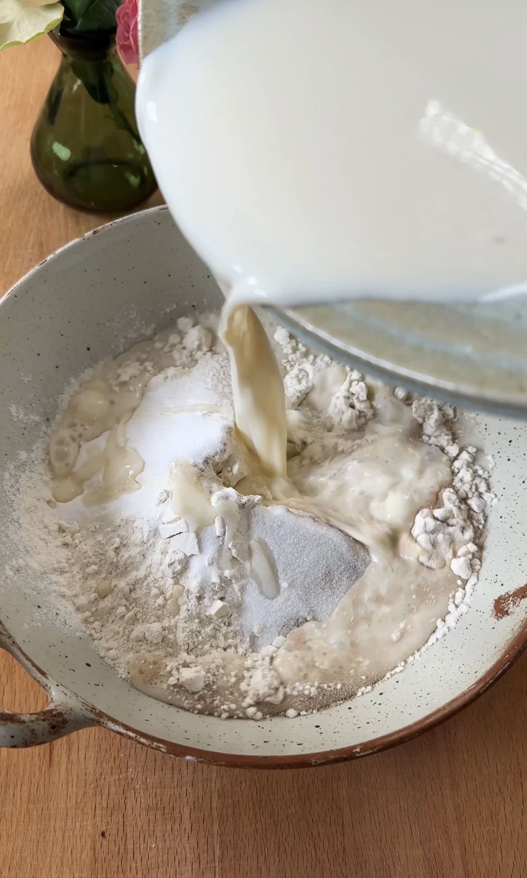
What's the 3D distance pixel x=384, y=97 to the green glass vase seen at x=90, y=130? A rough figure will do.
252 millimetres
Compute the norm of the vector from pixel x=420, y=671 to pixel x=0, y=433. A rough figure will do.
232 millimetres
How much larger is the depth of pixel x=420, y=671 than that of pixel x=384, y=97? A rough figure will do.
105 millimetres
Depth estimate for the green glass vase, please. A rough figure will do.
559 millimetres
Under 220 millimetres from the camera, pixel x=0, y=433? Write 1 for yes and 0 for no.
0
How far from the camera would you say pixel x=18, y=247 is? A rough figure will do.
585 millimetres
